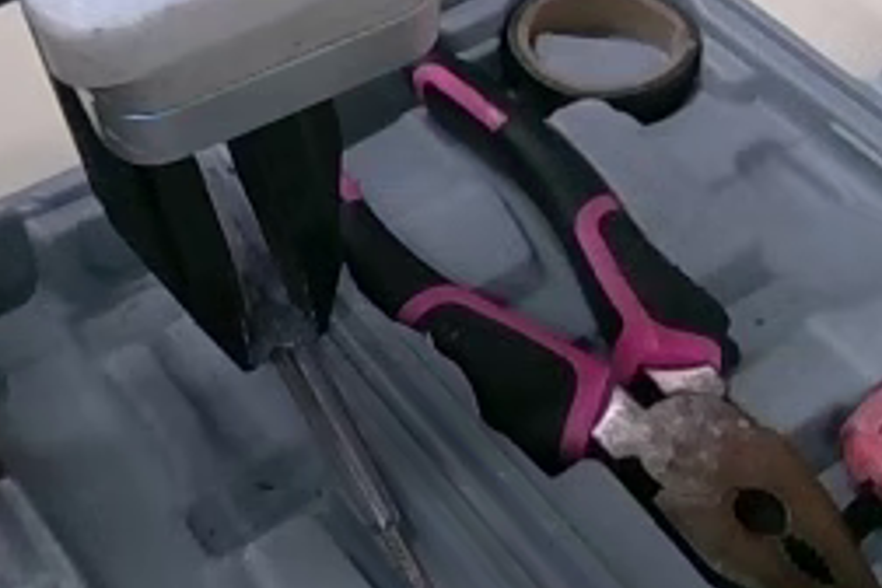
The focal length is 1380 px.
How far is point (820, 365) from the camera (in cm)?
24.8
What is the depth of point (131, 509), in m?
0.250
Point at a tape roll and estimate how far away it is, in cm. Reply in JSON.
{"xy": [575, 12], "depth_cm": 31.4}
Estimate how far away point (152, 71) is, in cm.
13.5
